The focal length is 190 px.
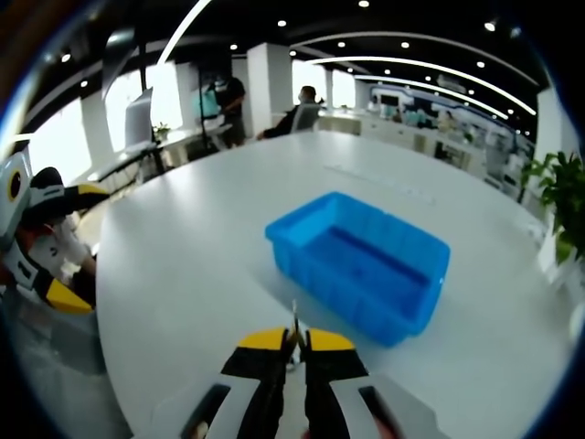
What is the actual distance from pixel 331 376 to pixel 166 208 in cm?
44.0

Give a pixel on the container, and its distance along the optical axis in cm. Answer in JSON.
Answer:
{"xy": [361, 261], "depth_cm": 22.4}

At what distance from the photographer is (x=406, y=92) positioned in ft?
10.073

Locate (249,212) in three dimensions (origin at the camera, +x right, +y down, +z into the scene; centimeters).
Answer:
(-7.7, -3.6, 32.4)

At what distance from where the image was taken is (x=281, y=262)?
0.207 metres

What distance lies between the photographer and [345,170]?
18.76 inches

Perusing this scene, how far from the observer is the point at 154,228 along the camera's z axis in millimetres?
303

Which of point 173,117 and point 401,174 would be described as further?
point 173,117

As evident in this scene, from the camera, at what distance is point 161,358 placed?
0.415ft

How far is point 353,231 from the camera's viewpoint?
252 millimetres

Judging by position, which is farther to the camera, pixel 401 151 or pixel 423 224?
pixel 401 151

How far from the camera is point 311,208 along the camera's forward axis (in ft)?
0.766

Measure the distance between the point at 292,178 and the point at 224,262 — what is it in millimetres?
272

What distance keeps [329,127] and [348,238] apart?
2957 mm

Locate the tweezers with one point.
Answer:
(294, 314)

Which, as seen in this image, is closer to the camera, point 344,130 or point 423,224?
point 423,224

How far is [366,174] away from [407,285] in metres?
0.347

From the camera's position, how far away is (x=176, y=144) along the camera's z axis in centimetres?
133.2

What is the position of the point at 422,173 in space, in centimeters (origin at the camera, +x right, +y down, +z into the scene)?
(40.5, -19.1, 49.4)
